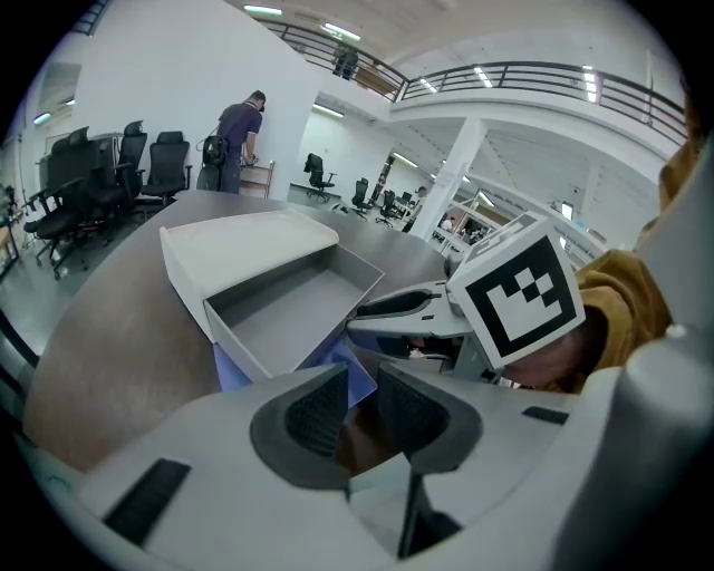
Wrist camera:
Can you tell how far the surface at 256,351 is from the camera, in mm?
161 millimeters
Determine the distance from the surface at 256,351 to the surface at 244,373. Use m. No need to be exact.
0.03 meters
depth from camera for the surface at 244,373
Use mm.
137 millimeters
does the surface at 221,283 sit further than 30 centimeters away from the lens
No
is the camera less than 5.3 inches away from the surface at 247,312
No
